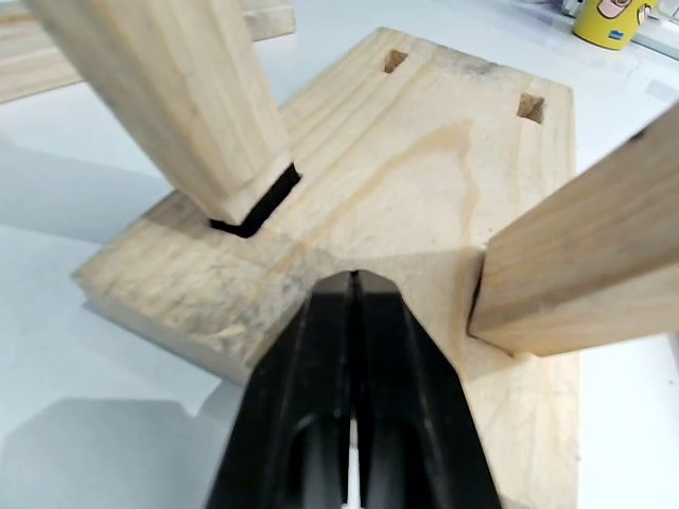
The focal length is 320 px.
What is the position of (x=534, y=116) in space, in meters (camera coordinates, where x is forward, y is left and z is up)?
(0.187, -0.111, 0.090)

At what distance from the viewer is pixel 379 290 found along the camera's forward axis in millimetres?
82

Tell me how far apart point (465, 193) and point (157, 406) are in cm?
13.2

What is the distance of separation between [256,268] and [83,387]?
6.2 cm

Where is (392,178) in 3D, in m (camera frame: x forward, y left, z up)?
(0.131, -0.020, 0.038)

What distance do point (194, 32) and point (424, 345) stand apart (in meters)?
0.080

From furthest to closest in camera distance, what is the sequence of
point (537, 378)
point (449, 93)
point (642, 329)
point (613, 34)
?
point (613, 34) > point (449, 93) > point (537, 378) > point (642, 329)

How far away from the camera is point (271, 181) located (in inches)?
4.27

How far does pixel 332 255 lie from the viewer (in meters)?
0.106

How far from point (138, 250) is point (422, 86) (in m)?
0.163

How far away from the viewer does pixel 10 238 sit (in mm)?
119

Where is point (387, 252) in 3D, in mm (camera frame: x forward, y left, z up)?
(110, -15, 6)

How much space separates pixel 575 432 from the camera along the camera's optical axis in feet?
0.281

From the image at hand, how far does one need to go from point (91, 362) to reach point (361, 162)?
0.388 ft

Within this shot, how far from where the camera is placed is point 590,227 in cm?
7.1

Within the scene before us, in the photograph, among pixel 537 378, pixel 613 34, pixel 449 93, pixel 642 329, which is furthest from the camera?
pixel 613 34

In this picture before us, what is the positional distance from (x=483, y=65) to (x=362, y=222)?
161 millimetres

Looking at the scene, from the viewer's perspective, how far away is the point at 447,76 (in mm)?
185

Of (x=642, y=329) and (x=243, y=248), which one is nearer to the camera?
(x=642, y=329)

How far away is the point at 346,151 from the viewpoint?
0.454 feet

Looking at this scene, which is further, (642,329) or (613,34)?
(613,34)

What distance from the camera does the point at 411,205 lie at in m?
0.125
